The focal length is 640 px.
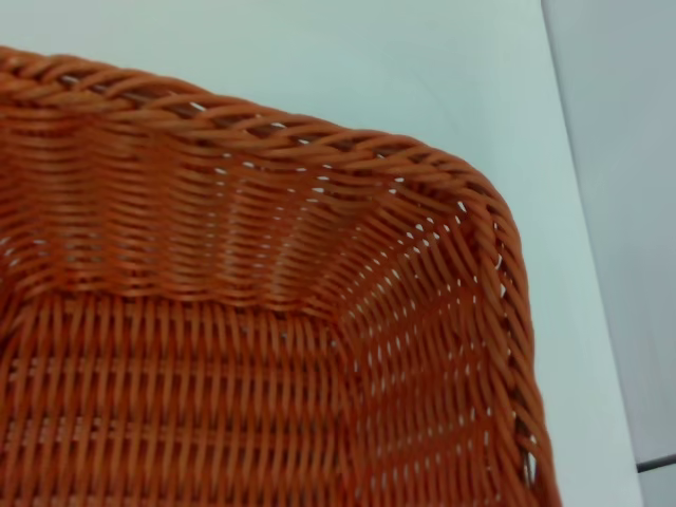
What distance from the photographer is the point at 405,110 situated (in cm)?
34.8

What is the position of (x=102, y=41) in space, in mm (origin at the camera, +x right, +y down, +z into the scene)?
(-111, -98, 296)

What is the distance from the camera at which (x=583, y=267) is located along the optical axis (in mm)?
333

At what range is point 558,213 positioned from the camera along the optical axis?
0.348m

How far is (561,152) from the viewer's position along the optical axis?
1.204 feet

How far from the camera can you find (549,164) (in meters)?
0.363

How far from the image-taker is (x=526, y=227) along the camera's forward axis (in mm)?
342

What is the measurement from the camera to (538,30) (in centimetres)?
40.4

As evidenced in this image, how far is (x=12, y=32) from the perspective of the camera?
282 millimetres

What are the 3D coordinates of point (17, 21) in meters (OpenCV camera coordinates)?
(-0.145, -0.103, 0.285)
